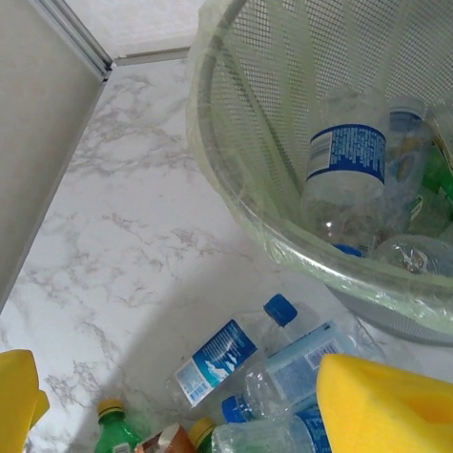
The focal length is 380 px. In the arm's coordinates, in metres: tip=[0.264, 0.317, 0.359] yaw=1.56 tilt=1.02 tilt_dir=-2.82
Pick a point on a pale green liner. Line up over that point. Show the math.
Pale green liner: at (252, 119)
Going straight down, the gripper lands at: (347, 416)
Gap right in the picture ≈ -0.001 m
Gap up in the picture ≈ 0.183 m
Picture right, in the arm's axes = (cos(yaw), sin(yaw)) = (cos(1.56), sin(1.56)) = (0.011, 1.000)
Picture up, in the arm's axes = (-sin(yaw), cos(yaw)) = (-1.000, 0.011)
Move = gap right * picture right + gap up * picture up = -0.001 * (0.011, 1.000) + 0.183 * (-1.000, 0.011) = (-0.183, 0.001) m
Goal = tip + move = (0.264, 0.317) + (-0.183, 0.001) = (0.081, 0.318) m
Distance to move = sqrt((-0.183)^2 + 0.001^2) = 0.183 m
Lined up to begin with (within 0.02 m)? 0.183 >= 0.02, so no
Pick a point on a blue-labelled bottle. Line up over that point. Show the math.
Blue-labelled bottle: at (345, 167)
Going straight down, the gripper lands at: (347, 416)
Gap right in the picture ≈ 0.050 m
Gap up in the picture ≈ 0.158 m
Picture right, in the arm's axes = (cos(yaw), sin(yaw)) = (cos(1.56), sin(1.56)) = (0.011, 1.000)
Picture up, in the arm's axes = (-sin(yaw), cos(yaw)) = (-1.000, 0.011)
Move = gap right * picture right + gap up * picture up = 0.050 * (0.011, 1.000) + 0.158 * (-1.000, 0.011) = (-0.157, 0.052) m
Goal = tip + move = (0.264, 0.317) + (-0.157, 0.052) = (0.107, 0.369) m
Distance to move = sqrt((-0.157)^2 + 0.052^2) = 0.165 m
Lined up to begin with (within 0.02 m)? 0.165 >= 0.02, so no
